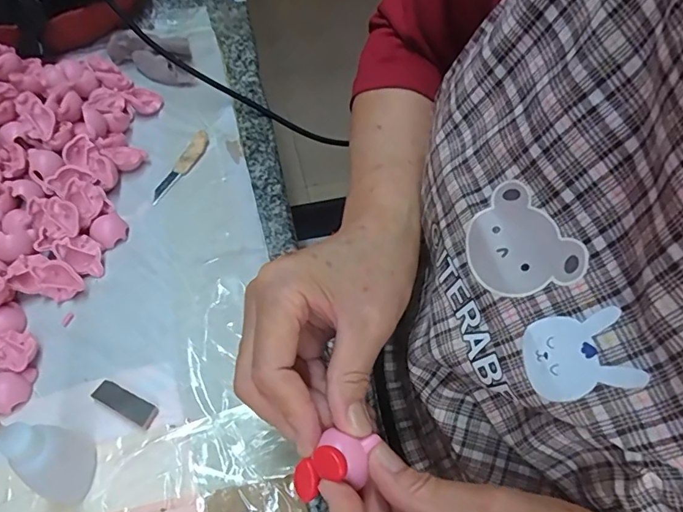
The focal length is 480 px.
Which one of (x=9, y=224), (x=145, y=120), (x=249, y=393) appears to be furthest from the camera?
(x=145, y=120)

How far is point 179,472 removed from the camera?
25.8cm

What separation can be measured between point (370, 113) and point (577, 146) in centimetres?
17.1

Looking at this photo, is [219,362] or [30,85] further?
[30,85]

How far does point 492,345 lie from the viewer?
20.5cm

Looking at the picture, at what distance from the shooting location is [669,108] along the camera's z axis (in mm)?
160

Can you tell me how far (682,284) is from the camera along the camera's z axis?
156 millimetres

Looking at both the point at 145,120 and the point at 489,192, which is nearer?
the point at 489,192

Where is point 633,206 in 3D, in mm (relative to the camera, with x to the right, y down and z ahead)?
(101, -16, 179)

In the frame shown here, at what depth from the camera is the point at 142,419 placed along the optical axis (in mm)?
276

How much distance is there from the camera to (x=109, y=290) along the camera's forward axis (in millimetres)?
340

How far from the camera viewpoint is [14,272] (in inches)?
13.03

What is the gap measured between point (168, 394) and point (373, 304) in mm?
153

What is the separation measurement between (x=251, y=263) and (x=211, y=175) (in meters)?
0.109

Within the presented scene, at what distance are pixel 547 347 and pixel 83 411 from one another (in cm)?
26.3

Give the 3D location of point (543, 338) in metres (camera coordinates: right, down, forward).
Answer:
(0.078, 0.033, 0.192)

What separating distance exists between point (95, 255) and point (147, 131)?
159 mm

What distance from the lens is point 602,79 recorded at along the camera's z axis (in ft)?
0.620

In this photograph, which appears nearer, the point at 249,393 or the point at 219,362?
the point at 249,393

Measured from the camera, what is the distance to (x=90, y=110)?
1.386 ft

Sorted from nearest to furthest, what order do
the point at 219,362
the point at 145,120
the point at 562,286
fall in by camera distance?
the point at 562,286, the point at 219,362, the point at 145,120

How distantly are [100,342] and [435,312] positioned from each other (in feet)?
0.726

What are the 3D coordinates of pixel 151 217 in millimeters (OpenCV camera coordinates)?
(-154, -30, 387)
